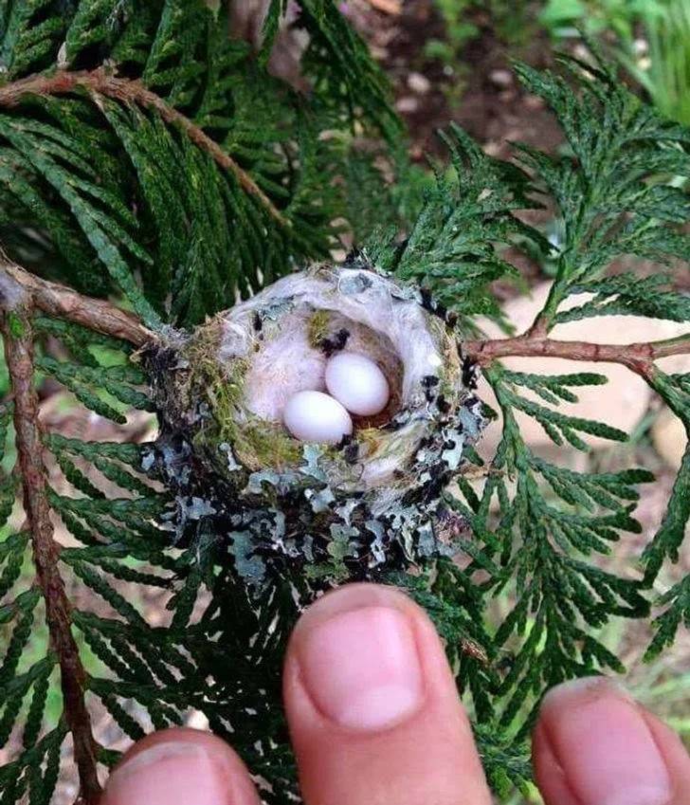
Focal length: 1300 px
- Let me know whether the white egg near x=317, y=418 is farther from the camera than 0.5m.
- No
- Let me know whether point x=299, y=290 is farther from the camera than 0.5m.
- No
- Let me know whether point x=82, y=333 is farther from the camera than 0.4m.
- No
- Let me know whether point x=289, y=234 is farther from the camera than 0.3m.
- No
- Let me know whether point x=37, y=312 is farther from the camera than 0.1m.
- Yes
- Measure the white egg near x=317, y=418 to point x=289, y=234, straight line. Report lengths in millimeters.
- 41mm
